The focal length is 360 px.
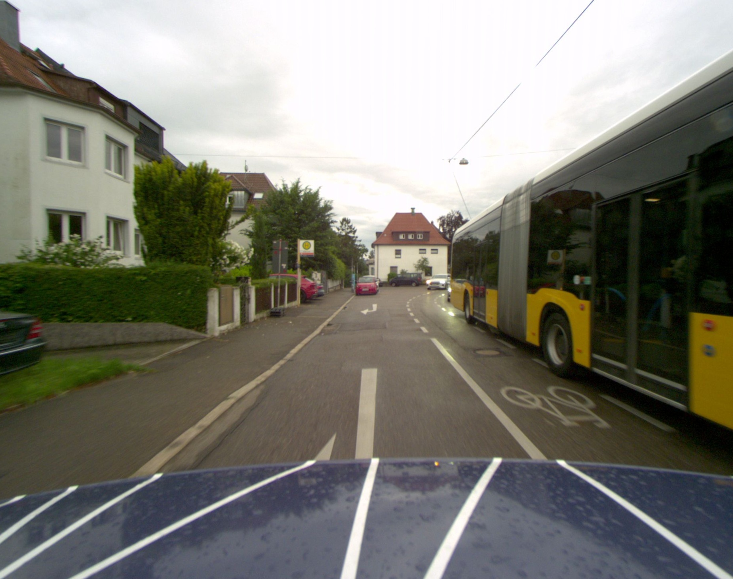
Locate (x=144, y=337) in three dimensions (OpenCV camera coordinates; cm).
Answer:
(-543, 116, 911)

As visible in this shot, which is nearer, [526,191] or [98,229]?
[526,191]

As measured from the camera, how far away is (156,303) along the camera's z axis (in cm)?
923

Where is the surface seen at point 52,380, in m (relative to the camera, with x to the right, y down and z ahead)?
(-4.44, 1.29, 5.31)

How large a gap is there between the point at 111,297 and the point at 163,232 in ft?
6.62

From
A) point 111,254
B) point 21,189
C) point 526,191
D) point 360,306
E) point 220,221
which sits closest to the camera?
point 526,191

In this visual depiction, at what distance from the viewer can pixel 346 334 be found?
35.3 ft

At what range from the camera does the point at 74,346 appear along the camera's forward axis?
907cm

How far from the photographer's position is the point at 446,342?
8.84m

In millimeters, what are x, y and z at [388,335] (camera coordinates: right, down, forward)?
(656, 1287, 10337)

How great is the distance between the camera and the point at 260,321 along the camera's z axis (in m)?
13.0

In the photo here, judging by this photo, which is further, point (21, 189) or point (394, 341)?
point (21, 189)

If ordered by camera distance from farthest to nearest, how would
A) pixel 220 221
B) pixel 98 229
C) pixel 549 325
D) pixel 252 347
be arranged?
pixel 98 229 > pixel 220 221 > pixel 252 347 > pixel 549 325

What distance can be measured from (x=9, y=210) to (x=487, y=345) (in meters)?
15.3

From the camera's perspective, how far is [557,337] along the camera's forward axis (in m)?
5.13

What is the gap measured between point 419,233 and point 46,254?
5192 cm

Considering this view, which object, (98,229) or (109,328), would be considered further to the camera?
(98,229)

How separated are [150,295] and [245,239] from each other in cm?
2583

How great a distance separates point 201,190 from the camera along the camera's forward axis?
9.86 meters

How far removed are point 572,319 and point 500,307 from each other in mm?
2923

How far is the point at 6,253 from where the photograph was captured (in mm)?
12091

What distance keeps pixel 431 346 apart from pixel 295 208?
23.5 meters

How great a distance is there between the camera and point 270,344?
931cm
